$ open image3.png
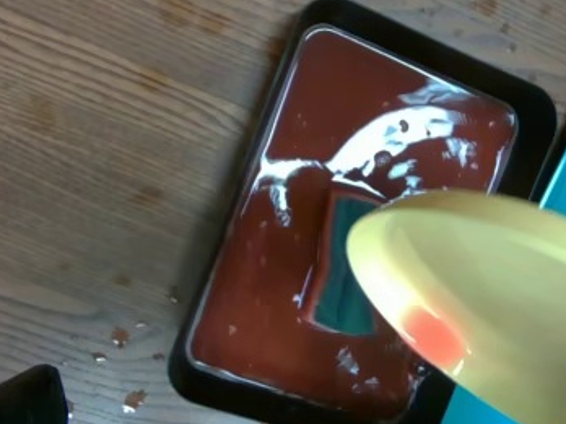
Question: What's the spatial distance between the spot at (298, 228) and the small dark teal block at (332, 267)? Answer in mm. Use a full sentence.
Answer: distance from the spot at (298, 228) to the small dark teal block at (332, 267) is roughly 37 mm

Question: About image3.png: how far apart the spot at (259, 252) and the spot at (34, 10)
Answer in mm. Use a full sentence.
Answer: The straight-line distance between the spot at (259, 252) and the spot at (34, 10) is 212 mm.

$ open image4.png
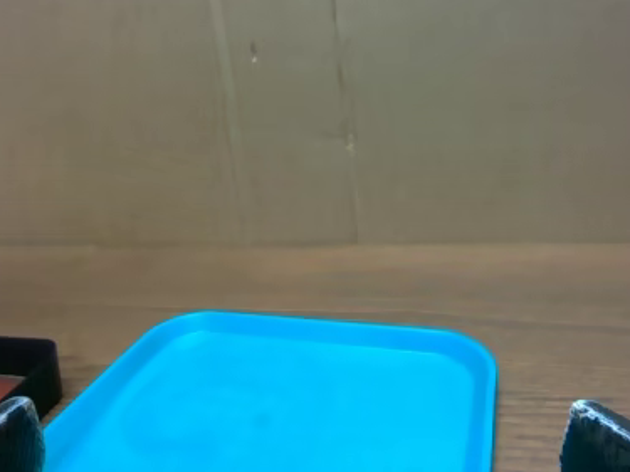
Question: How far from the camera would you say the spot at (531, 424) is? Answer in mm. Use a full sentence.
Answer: The z-distance from the camera to the spot at (531, 424) is 356 mm.

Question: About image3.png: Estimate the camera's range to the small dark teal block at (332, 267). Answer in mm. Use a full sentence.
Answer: By my estimate, the small dark teal block at (332, 267) is 355 mm from the camera.

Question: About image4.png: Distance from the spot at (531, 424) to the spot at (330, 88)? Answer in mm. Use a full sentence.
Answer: The 3D distance between the spot at (330, 88) and the spot at (531, 424) comes to 394 mm.

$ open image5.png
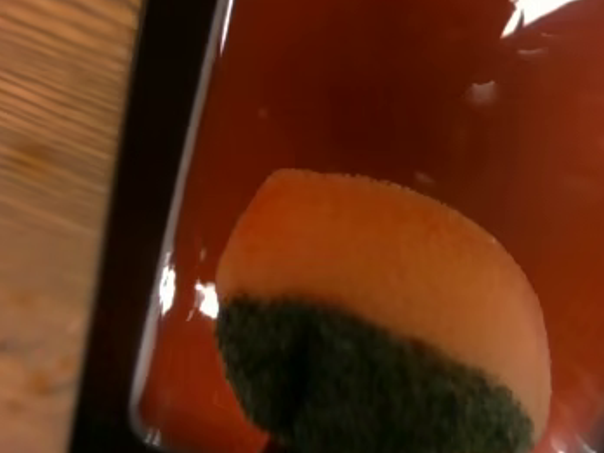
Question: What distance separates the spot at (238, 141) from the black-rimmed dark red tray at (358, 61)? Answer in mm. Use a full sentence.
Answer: Going straight from the spot at (238, 141) to the black-rimmed dark red tray at (358, 61) covers 47 mm.

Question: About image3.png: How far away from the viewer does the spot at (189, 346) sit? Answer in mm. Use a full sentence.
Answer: Relative to the camera, the spot at (189, 346) sits at a depth of 369 mm.

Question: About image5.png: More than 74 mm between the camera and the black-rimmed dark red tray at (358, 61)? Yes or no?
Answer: Yes.

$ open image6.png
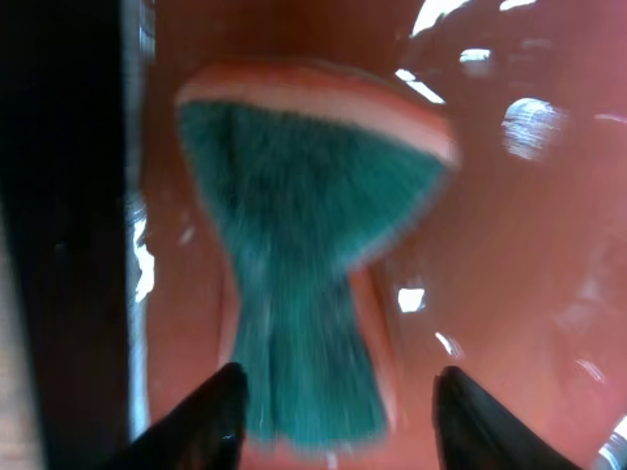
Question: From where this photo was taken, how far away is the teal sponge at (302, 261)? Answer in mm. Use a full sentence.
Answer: The teal sponge at (302, 261) appears at a camera distance of 99 mm.

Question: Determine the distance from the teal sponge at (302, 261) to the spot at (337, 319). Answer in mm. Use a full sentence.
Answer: A straight line from the teal sponge at (302, 261) to the spot at (337, 319) would be 18 mm long.

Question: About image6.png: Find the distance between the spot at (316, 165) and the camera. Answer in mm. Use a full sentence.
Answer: The spot at (316, 165) is at a depth of 91 mm.

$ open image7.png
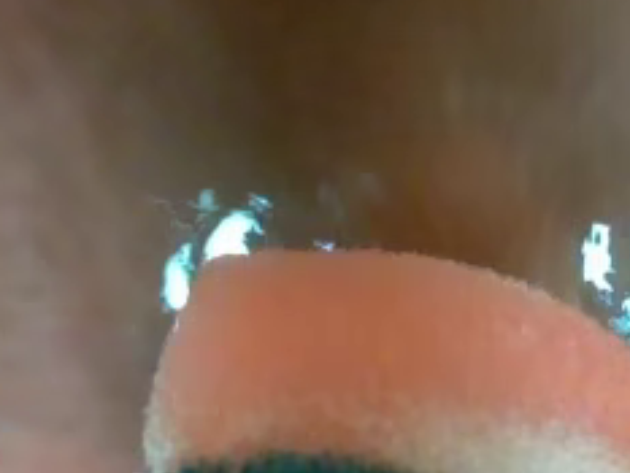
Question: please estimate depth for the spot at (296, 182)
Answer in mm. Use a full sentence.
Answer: The distance between the lens and the spot at (296, 182) is 105 mm.

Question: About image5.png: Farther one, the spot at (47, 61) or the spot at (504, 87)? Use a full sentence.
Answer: Between the spot at (47, 61) and the spot at (504, 87), the greater distance from the camera belongs to the spot at (47, 61).

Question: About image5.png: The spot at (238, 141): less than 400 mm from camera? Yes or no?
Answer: Yes.

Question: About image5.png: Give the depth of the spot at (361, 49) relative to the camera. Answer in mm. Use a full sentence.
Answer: The camera is separated from the spot at (361, 49) by 168 mm.

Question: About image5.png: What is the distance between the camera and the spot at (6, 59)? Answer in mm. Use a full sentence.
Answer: The distance from the camera to the spot at (6, 59) is 194 mm.

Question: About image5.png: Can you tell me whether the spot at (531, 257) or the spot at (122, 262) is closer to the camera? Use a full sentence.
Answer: Comparing the spot at (531, 257) and the spot at (122, 262), the smaller distance from the camera belongs to the spot at (531, 257).

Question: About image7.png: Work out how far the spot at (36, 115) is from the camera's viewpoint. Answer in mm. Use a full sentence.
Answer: In camera coordinates, the spot at (36, 115) has a depth of 105 mm.

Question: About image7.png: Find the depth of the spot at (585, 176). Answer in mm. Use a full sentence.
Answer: From where the picture was taken, the spot at (585, 176) is about 99 mm away.

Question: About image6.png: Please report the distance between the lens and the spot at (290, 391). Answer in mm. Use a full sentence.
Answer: The spot at (290, 391) has a depth from the camera of 108 mm.

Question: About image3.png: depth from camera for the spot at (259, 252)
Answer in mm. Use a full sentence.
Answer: The range from the camera to the spot at (259, 252) is 367 mm.

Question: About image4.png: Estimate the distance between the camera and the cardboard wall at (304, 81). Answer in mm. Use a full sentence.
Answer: The depth of the cardboard wall at (304, 81) is 604 mm.

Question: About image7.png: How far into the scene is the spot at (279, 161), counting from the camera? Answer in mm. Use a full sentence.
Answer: In camera coordinates, the spot at (279, 161) has a depth of 104 mm.

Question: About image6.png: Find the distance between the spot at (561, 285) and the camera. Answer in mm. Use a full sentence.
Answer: Along the camera's viewing axis, the spot at (561, 285) is 115 mm out.

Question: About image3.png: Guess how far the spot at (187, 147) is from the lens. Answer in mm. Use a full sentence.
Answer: Measured from the camera, the spot at (187, 147) is 360 mm away.

